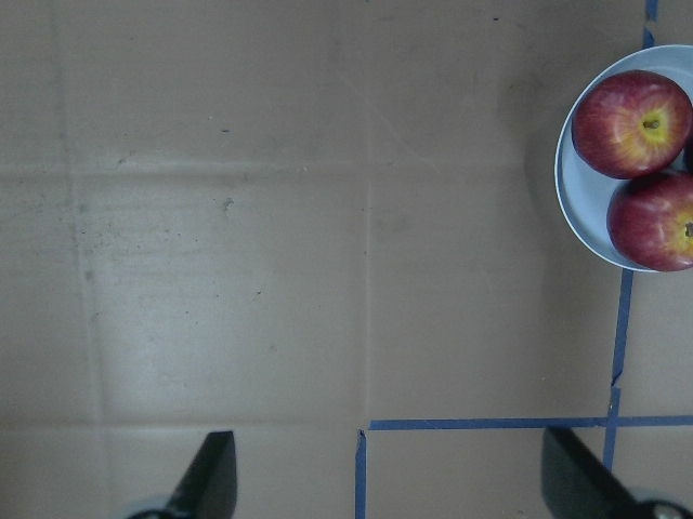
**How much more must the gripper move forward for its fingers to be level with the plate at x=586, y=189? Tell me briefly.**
The plate: 28.1cm.

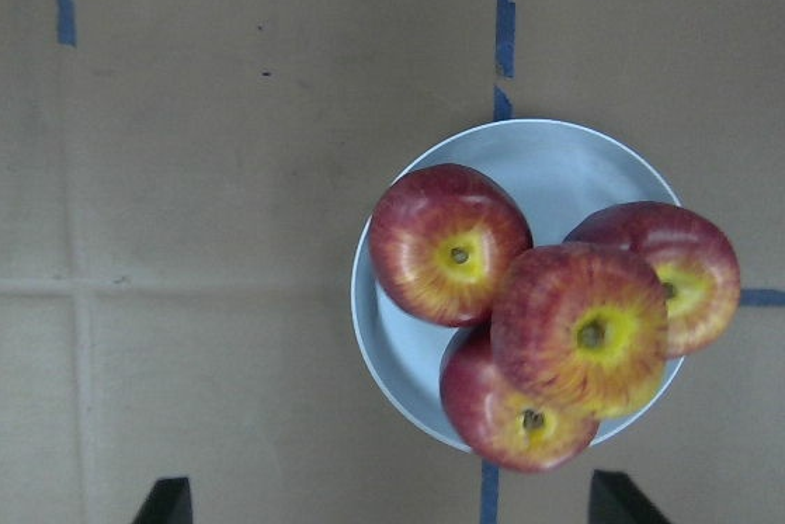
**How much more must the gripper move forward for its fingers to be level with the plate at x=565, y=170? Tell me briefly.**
The plate: 19.9cm.

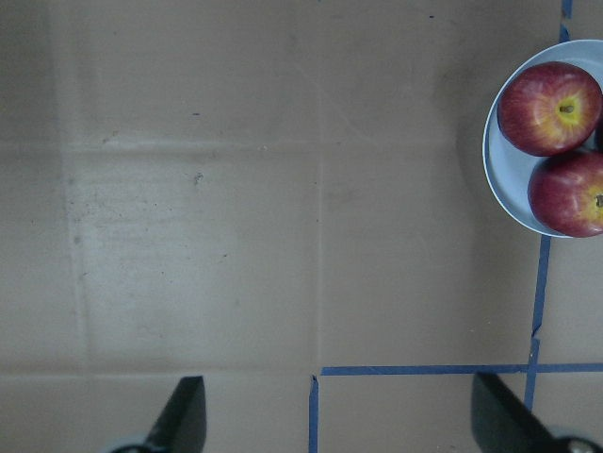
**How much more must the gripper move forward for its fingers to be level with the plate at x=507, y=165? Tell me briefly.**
The plate: 28.1cm.

